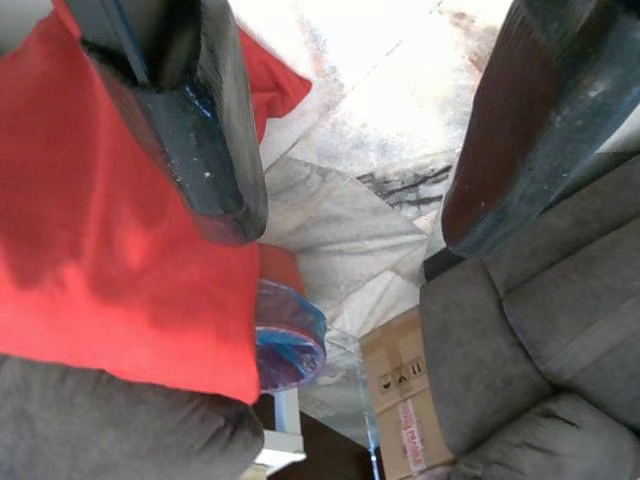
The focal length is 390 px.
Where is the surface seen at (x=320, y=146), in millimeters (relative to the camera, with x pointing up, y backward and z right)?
(190, -766, -4)

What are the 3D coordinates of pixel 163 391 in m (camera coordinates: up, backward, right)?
(-0.142, -0.376, -0.153)

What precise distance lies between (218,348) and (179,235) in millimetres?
107

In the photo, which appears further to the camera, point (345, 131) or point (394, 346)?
point (394, 346)

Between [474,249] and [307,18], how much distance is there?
62.7 cm

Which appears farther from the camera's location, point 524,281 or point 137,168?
point 524,281

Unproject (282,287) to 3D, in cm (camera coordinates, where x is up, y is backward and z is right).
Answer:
(-8.7, -78.5, -8.0)

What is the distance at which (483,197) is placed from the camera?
0.08 meters

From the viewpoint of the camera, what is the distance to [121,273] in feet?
0.98

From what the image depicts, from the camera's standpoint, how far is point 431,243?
3.223 ft

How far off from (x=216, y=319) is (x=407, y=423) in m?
0.84

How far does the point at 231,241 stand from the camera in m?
0.09

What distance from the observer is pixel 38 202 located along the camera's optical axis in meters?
0.28

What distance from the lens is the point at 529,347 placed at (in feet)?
2.37

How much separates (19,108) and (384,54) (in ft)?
1.72

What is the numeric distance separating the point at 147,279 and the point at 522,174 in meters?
0.30

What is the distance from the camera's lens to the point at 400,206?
2.927ft

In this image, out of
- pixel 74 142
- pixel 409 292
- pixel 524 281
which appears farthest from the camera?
pixel 409 292

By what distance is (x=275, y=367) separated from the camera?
910 mm

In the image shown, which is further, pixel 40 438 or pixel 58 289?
pixel 40 438

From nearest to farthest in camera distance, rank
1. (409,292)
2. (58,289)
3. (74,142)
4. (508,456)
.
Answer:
(58,289) → (74,142) → (508,456) → (409,292)

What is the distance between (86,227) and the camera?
0.29 meters

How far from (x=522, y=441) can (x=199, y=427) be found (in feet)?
1.75
